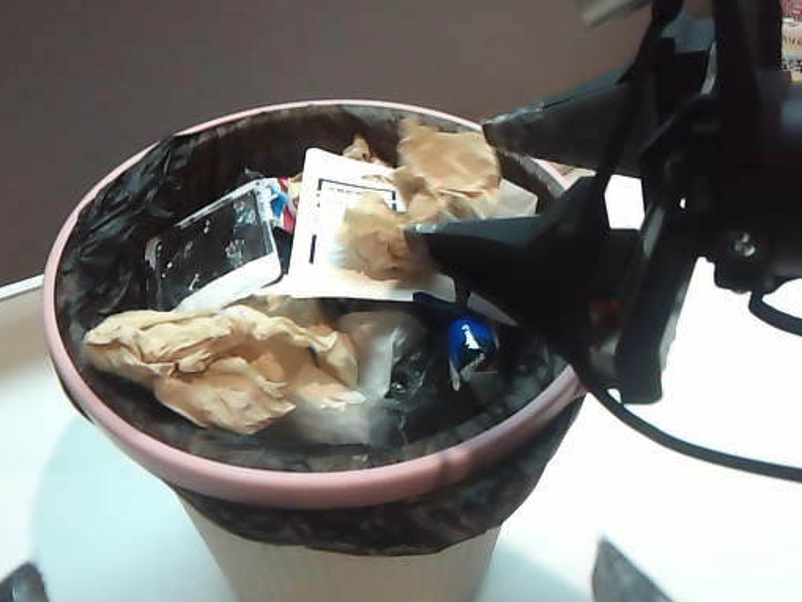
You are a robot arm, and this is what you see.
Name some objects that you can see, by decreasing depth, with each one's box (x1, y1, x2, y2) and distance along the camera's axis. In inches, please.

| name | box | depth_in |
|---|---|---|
| white paper card | [266, 148, 455, 301] | 14.8 |
| clear plastic package | [145, 178, 282, 310] | 13.5 |
| black trash bag | [52, 104, 570, 552] | 12.7 |
| crumpled translucent plastic | [337, 310, 425, 397] | 12.6 |
| blue shiny wrapper | [447, 315, 498, 391] | 12.4 |

